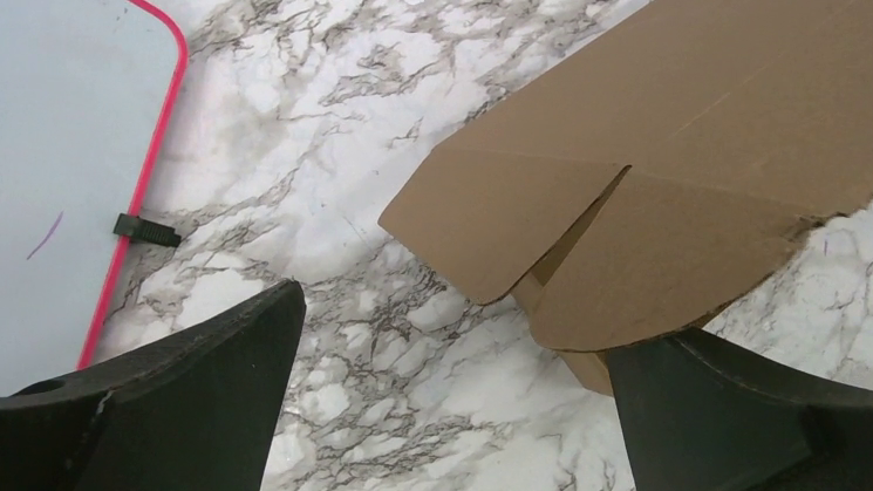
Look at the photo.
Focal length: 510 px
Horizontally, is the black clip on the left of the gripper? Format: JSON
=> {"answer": true}
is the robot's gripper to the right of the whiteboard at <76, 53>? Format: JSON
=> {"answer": true}
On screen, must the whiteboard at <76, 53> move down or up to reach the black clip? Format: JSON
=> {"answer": "down"}
